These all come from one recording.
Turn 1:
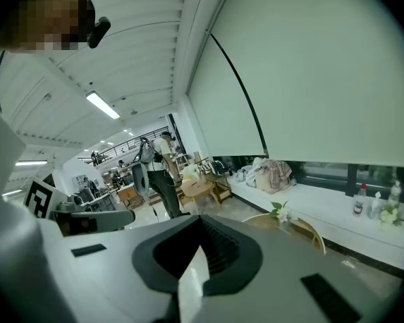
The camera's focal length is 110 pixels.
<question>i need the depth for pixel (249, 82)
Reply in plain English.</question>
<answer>It's roughly 0.9 metres from the lens.</answer>
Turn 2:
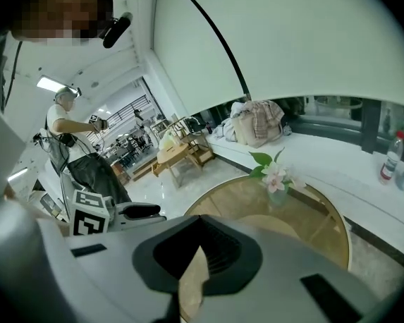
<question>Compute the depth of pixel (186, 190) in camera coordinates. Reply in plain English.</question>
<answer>Somewhere near 1.4 metres.</answer>
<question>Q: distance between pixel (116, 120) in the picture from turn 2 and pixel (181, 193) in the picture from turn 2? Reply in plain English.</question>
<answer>Roughly 4.0 metres.</answer>
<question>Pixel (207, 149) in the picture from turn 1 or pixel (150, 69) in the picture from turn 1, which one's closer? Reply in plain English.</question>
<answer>Pixel (150, 69) in the picture from turn 1 is the nearer one.</answer>
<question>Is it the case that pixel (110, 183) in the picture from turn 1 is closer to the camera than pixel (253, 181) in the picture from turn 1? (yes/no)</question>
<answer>No</answer>
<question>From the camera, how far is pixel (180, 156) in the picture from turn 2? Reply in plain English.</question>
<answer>1.4 metres.</answer>
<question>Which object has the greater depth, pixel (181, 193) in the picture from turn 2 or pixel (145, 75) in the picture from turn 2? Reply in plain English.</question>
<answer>I'd go with pixel (145, 75) in the picture from turn 2.</answer>
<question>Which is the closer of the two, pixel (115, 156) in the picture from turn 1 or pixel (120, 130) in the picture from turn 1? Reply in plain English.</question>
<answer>I'd say pixel (120, 130) in the picture from turn 1.</answer>
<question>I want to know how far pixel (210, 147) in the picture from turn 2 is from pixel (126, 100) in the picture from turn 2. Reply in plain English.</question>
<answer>Around 3.8 metres.</answer>
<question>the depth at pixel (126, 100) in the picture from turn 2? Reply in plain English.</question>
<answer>That's 3.1 metres.</answer>
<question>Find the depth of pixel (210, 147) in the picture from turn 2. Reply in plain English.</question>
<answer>The camera is 1.7 metres from pixel (210, 147) in the picture from turn 2.</answer>
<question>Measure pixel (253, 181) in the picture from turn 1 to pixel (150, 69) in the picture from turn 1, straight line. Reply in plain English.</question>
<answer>About 2.5 metres, straight-line.</answer>
